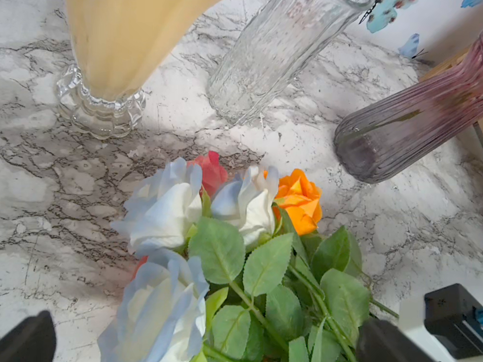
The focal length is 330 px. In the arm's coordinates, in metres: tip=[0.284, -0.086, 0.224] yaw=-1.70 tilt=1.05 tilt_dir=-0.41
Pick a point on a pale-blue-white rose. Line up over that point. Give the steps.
Pale-blue-white rose: at (149, 342)
Where the gripper would land: (121, 340)
Gap right in the picture ≈ 0.012 m
Gap up in the picture ≈ 0.000 m
Picture right, in the arm's axes = (cos(yaw), sin(yaw)) = (cos(-1.70), sin(-1.70)) = (-0.129, -0.992)
Picture up, in the arm's axes = (-sin(yaw), cos(yaw)) = (0.992, -0.129)
Move = gap right × picture right + gap up × picture up = 0.012 × (-0.129, -0.992) + 0.000 × (0.992, -0.129) = (-0.002, -0.012) m
Target = tip + move = (0.284, -0.086) + (-0.002, -0.012) = (0.282, -0.098) m
Length of the move = √((-0.002)² + (-0.012)²) = 0.012 m
Lined up before the move (within 0.02 m)? 0.012 < 0.02, so yes
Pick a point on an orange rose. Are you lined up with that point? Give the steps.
Orange rose: at (298, 194)
Where the gripper would land: (121, 340)
Gap right in the picture ≈ 0.147 m
Gap up in the picture ≈ 0.108 m
Picture right, in the arm's axes = (cos(yaw), sin(yaw)) = (cos(-1.70), sin(-1.70)) = (-0.129, -0.992)
Picture up, in the arm's axes = (-sin(yaw), cos(yaw)) = (0.992, -0.129)
Move = gap right × picture right + gap up × picture up = 0.147 × (-0.129, -0.992) + 0.108 × (0.992, -0.129) = (0.088, -0.160) m
Target = tip + move = (0.284, -0.086) + (0.088, -0.160) = (0.372, -0.246) m
Length of the move = √(0.088² + (-0.160)²) = 0.183 m
Lined up (within 0.02 m)? 0.183 ≥ 0.02, so no
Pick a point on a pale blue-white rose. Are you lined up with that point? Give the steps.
Pale blue-white rose: at (243, 198)
Where the gripper would land: (121, 340)
Gap right in the picture ≈ 0.072 m
Gap up in the picture ≈ 0.082 m
Picture right, in the arm's axes = (cos(yaw), sin(yaw)) = (cos(-1.70), sin(-1.70)) = (-0.129, -0.992)
Picture up, in the arm's axes = (-sin(yaw), cos(yaw)) = (0.992, -0.129)
Move = gap right × picture right + gap up × picture up = 0.072 × (-0.129, -0.992) + 0.082 × (0.992, -0.129) = (0.072, -0.082) m
Target = tip + move = (0.284, -0.086) + (0.072, -0.082) = (0.356, -0.168) m
Length of the move = √(0.072² + (-0.082)²) = 0.109 m
Lined up (within 0.02 m)? 0.109 ≥ 0.02, so no
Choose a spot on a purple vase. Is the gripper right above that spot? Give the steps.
Purple vase: at (389, 133)
Where the gripper would land: (121, 340)
Gap right in the picture ≈ 0.313 m
Gap up in the picture ≈ 0.214 m
Picture right, in the arm's axes = (cos(yaw), sin(yaw)) = (cos(-1.70), sin(-1.70)) = (-0.129, -0.992)
Picture up, in the arm's axes = (-sin(yaw), cos(yaw)) = (0.992, -0.129)
Move = gap right × picture right + gap up × picture up = 0.313 × (-0.129, -0.992) + 0.214 × (0.992, -0.129) = (0.172, -0.338) m
Target = tip + move = (0.284, -0.086) + (0.172, -0.338) = (0.456, -0.424) m
Length of the move = √(0.172² + (-0.338)²) = 0.379 m
Lined up (within 0.02 m)? 0.379 ≥ 0.02, so no
